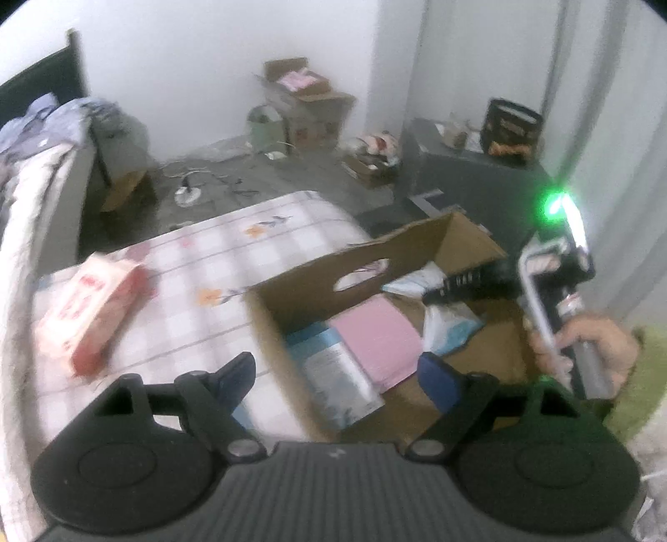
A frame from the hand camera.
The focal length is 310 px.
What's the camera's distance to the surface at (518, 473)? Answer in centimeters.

Somewhere near 4.5 centimeters.

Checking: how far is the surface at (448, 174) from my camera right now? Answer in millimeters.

I'd estimate 937 millimeters.

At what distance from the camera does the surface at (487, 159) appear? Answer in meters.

Maybe 0.911 meters.

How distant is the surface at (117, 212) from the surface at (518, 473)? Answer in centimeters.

Roughly 141.8 centimeters in a straight line.

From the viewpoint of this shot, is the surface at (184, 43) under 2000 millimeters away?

Yes.

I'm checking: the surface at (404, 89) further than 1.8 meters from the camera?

No.

